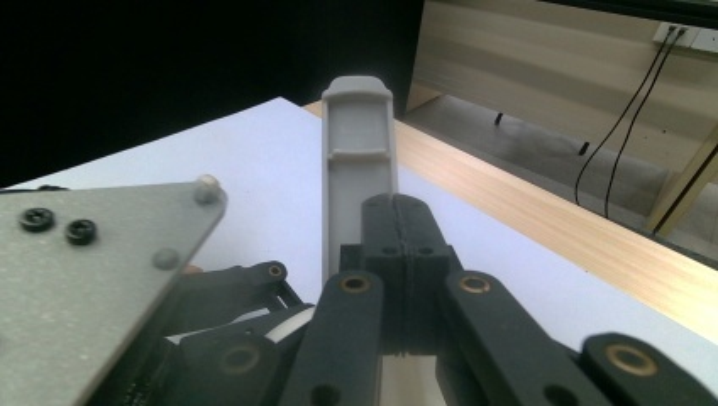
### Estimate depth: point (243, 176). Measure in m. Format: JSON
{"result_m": 0.35}

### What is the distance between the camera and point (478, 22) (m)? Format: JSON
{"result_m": 1.29}

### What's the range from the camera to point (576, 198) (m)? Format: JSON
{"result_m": 1.40}

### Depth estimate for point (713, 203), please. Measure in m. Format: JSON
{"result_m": 1.38}

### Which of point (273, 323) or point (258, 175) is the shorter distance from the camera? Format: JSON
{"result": "point (273, 323)"}

